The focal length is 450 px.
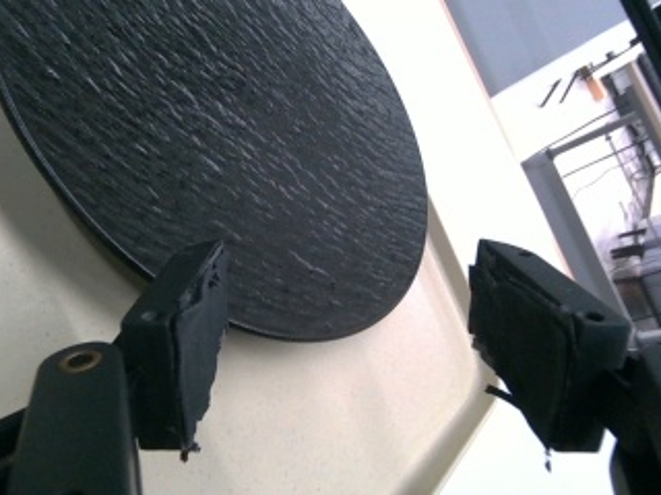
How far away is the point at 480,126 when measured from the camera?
446 millimetres

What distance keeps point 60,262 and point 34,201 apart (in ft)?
0.067

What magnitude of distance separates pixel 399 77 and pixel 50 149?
0.281 meters

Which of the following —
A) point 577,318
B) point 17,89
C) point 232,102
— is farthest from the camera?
point 232,102

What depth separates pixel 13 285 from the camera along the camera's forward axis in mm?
120

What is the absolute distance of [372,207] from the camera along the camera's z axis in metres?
0.223

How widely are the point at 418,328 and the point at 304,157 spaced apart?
0.111 metres

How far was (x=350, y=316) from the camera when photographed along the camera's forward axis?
17.6 centimetres

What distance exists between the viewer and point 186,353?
7.2 centimetres

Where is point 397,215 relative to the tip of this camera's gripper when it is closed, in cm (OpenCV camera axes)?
(3.0, -2.3, 11.8)

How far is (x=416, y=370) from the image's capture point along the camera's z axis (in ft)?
0.763

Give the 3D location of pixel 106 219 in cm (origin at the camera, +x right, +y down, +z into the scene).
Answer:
(-6.3, -0.8, 12.3)

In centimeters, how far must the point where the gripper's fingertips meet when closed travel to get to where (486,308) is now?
3.4

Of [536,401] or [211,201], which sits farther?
[211,201]

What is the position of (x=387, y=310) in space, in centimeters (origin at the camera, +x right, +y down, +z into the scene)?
(2.4, 2.7, 19.2)

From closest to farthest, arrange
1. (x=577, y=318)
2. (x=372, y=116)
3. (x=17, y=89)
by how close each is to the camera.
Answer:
(x=577, y=318) → (x=17, y=89) → (x=372, y=116)

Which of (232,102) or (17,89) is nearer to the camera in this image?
(17,89)

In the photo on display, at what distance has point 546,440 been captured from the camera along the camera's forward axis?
7.7 centimetres

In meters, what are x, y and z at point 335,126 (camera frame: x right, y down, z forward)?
(0.002, -0.062, 0.230)

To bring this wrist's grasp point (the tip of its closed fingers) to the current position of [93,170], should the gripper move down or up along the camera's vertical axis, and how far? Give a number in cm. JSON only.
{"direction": "up", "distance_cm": 2.9}

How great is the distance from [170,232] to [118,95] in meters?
0.051

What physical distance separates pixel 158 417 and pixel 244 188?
11.5 cm

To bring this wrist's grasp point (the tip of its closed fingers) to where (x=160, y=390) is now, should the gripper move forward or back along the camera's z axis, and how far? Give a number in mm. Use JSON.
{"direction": "back", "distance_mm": 43}

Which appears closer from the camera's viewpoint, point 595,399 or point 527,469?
point 595,399

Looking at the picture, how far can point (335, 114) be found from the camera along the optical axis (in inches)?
9.21

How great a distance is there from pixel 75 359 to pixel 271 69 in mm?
183

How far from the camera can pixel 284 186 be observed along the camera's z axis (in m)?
0.190
